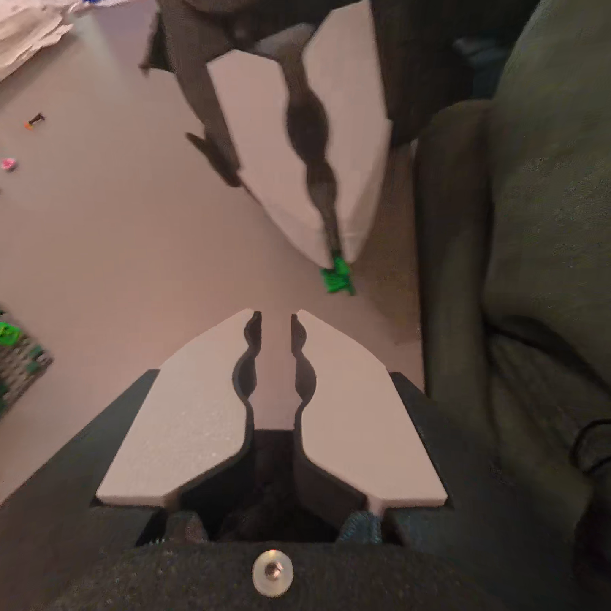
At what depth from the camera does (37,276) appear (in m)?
0.27

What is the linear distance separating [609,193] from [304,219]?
0.333 feet

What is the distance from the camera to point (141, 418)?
0.241ft

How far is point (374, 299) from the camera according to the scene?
0.669 ft

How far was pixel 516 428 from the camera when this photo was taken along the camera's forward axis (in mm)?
134

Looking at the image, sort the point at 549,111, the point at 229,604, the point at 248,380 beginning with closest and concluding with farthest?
the point at 229,604 < the point at 248,380 < the point at 549,111

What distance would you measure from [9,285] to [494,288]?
0.35 meters

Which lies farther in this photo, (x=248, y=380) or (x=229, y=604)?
(x=248, y=380)

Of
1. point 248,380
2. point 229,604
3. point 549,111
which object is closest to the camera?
point 229,604

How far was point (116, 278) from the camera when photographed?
0.25m

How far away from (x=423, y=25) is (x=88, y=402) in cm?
36.0

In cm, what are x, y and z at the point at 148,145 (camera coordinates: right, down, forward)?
(-14.9, -14.8, 32.5)

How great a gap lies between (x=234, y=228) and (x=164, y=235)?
0.194 ft

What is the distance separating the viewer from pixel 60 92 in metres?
0.42

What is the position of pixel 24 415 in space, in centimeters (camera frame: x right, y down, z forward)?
(-18.7, 7.3, 20.5)

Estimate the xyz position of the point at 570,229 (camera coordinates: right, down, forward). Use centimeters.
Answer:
(9.0, -2.5, 12.8)

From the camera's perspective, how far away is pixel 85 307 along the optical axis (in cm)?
24.2

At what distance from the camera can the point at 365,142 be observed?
14.2 cm

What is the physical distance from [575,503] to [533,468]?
1.5cm

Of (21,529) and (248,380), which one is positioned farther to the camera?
(248,380)

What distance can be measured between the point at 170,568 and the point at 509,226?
0.528 feet

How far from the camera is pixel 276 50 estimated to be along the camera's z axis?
15.3 centimetres
